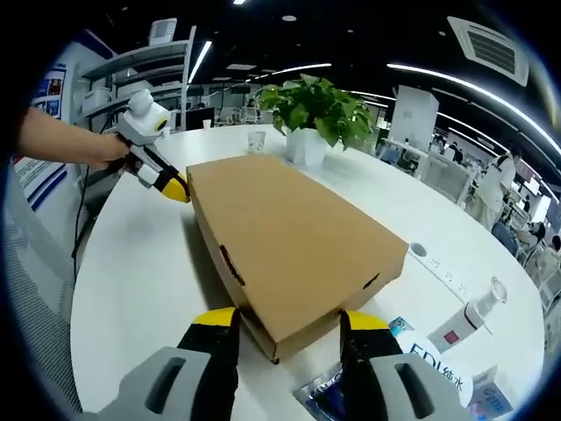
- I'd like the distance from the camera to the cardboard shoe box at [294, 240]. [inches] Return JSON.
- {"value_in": 5.5}
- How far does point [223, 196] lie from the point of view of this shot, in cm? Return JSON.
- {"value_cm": 18.7}
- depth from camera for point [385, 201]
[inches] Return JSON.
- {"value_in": 17.8}
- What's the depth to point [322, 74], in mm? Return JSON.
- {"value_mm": 4334}
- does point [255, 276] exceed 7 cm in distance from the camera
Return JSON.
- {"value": true}
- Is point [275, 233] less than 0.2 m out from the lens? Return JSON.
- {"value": true}
